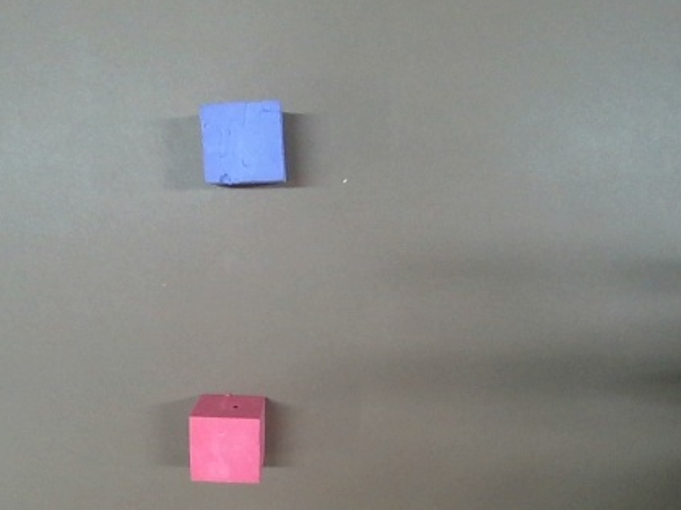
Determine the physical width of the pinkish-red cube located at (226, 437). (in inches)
2.6 inches
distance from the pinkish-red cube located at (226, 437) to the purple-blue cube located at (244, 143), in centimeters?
23.9 centimeters
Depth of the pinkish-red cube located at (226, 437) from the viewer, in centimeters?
53.2 centimeters
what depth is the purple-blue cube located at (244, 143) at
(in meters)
0.481 meters
